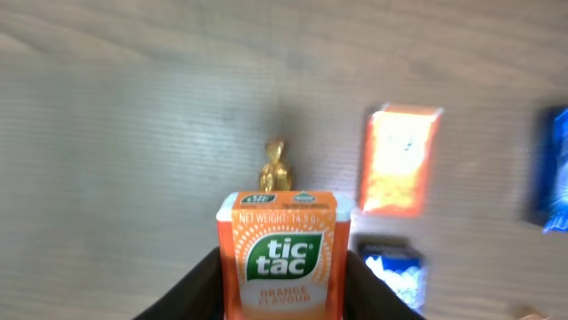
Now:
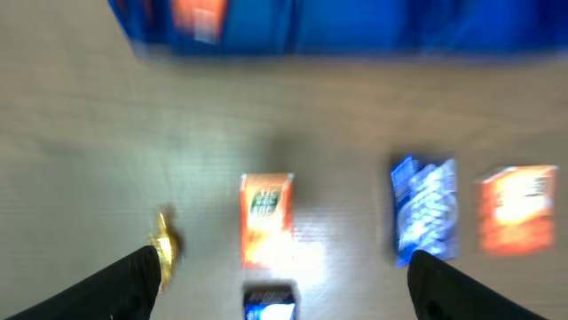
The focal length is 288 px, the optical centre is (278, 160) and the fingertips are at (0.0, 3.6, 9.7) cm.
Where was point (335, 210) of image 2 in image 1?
[473, 161]
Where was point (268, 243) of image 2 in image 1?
[396, 189]
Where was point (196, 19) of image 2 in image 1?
out of view
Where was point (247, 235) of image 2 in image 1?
[369, 178]
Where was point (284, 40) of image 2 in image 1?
out of view
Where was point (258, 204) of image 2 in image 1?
[388, 147]
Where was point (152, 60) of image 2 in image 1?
out of view
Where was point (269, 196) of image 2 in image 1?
[403, 140]
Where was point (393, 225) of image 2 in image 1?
[543, 182]
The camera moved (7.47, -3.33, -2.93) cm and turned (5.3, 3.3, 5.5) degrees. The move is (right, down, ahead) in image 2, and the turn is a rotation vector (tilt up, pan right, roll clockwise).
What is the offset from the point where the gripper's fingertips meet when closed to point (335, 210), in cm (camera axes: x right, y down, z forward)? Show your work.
In image 1: (473, 161)
Lens distortion: small
With the camera's turn undone = (473, 161) rotated by (-5.3, -3.3, -5.5) degrees = (450, 170)
Shift in x = 450 - 335 = 115 px
Pixels from centre = 450 - 278 = 172 px
Depth = (focal length * move right - pixels from centre * move ahead) / shift = (288 * 7.47 - 172 * (-2.93)) / 115 = (2151.36 - (-503.96)) / 115 = 2655.32 / 115 = 23.1 cm
Right of the camera = (x - centre x) * depth / focal length = (335 - 278) * 23.1 / 288 = 4.6 cm
Down from the camera = (y - centre y) * depth / focal length = (210 - 160) * 23.1 / 288 = 4.0 cm
Offset = (right, down, depth) - fingertips = (4.6, 4.0, 23.1) - (0.0, 3.6, 9.7) = (4.6, 0.4, 13.4) cm
If I closed now, would that point be between the fingertips? no
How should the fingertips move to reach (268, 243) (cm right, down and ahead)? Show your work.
In image 1: (396, 189)
Lens distortion: small
With the camera's turn undone = (396, 189) rotated by (-5.3, -3.3, -5.5) degrees = (382, 205)
Shift in x = 382 - 268 = 114 px
Pixels from centre = 382 - 278 = 104 px
Depth = (focal length * move right - pixels from centre * move ahead) / shift = (288 * 7.47 - 104 * (-2.93)) / 114 = (2151.36 - (-304.72)) / 114 = 2456.08 / 114 = 21.5 cm
Right of the camera = (x - centre x) * depth / focal length = (268 - 278) * 21.5 / 288 = -0.7 cm
Down from the camera = (y - centre y) * depth / focal length = (243 - 160) * 21.5 / 288 = 6.2 cm
Offset = (right, down, depth) - fingertips = (-0.7, 6.2, 21.5) - (0.0, 3.6, 9.7) = (-0.7, 2.6, 11.8) cm
If I closed now, would that point be between the fingertips? no
